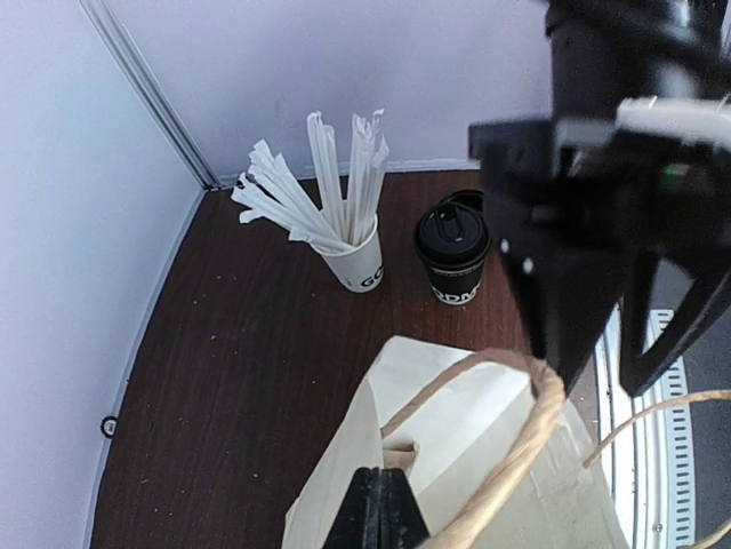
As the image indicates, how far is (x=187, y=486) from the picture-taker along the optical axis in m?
0.436

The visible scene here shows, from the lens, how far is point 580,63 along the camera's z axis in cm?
8.5

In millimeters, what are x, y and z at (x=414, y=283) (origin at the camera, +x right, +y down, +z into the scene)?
(53, -4, 530)

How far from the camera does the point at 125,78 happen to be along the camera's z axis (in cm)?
53.7

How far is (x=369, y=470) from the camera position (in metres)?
0.088

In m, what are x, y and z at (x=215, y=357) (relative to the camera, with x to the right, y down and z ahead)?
(-0.241, 0.107, 0.537)

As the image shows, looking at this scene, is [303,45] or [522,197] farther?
[303,45]

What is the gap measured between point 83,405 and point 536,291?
668 millimetres

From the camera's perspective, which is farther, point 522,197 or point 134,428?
point 134,428

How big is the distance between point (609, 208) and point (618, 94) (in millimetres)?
31

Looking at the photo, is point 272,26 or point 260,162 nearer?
point 260,162

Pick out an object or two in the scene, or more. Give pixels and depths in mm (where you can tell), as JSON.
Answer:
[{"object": "white cup", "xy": [363, 260], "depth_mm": 472}, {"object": "twine handle", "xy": [524, 451]}]

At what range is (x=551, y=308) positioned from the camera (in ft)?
0.315

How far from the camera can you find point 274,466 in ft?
1.427

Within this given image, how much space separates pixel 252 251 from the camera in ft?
2.071

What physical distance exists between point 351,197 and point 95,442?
0.577 metres

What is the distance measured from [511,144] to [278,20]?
573 mm

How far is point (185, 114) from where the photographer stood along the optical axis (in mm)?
653
